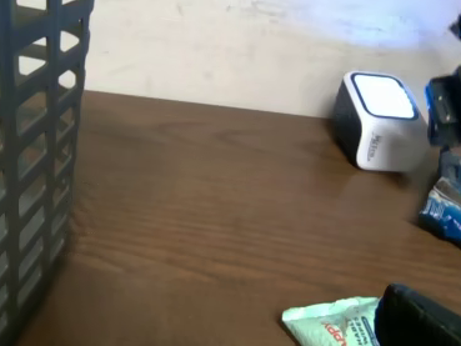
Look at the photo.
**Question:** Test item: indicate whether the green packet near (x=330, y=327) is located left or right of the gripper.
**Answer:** right

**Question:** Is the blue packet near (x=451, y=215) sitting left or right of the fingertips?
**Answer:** right

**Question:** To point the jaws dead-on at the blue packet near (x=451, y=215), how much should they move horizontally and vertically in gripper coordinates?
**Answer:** right by 10.6in / down by 5.9in

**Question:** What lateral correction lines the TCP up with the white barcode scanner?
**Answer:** right by 9.1in

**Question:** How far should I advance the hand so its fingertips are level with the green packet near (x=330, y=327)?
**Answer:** 4.9in

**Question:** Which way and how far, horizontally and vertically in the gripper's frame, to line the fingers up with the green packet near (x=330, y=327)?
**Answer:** right by 4.0in / down by 5.8in

